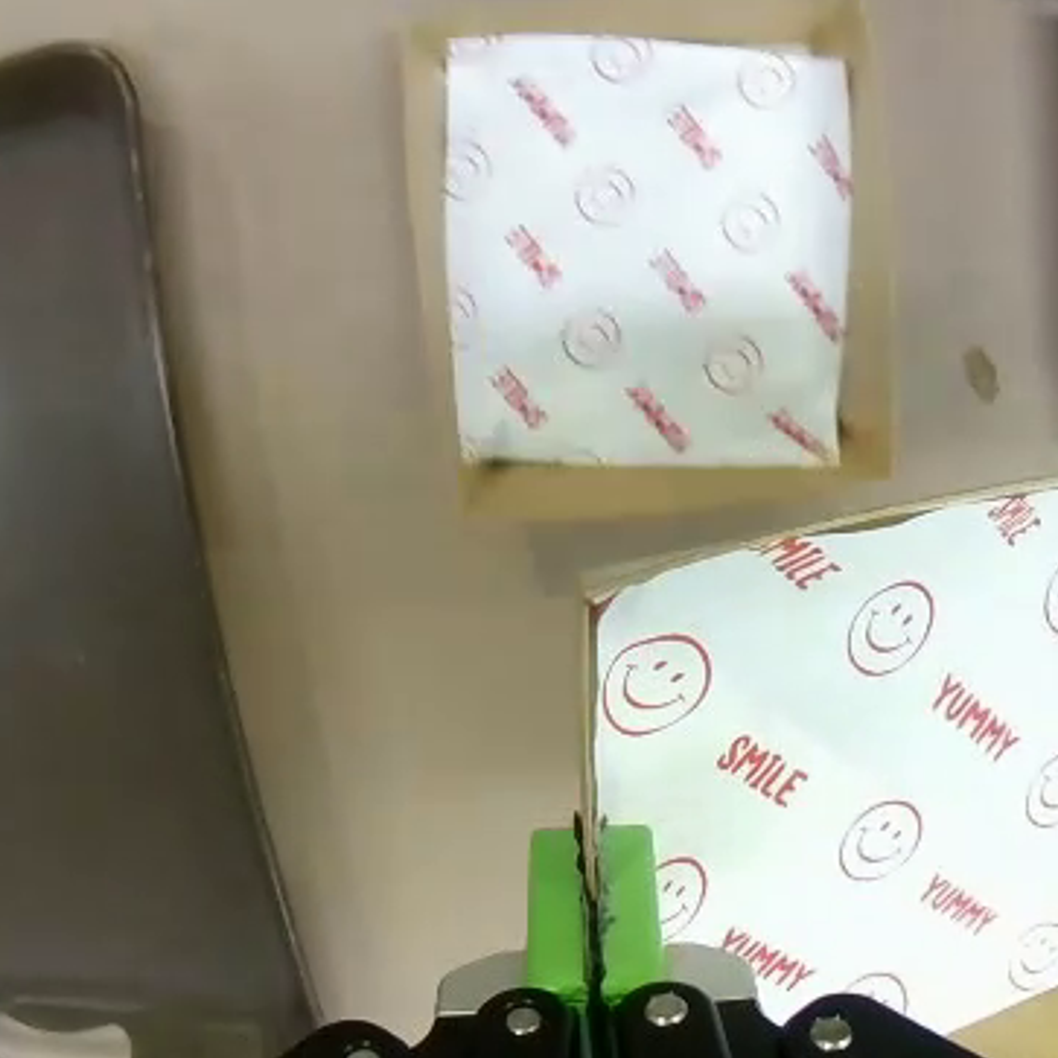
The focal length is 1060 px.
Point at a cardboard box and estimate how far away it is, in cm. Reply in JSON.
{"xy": [811, 18], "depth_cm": 28.8}
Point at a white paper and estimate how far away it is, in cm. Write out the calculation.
Location: (651, 193)
Opposite edges: (447, 250), (846, 250)
Span in pixels = 846 - 447 = 399 px
Physical span ≈ 12.3 cm
Distance from the camera = focal length * physical span / span in pixels = 1060 * 12.3 / 399 = 32.7 cm
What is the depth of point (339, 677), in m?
0.350
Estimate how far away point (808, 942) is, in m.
0.172
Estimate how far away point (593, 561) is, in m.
0.341
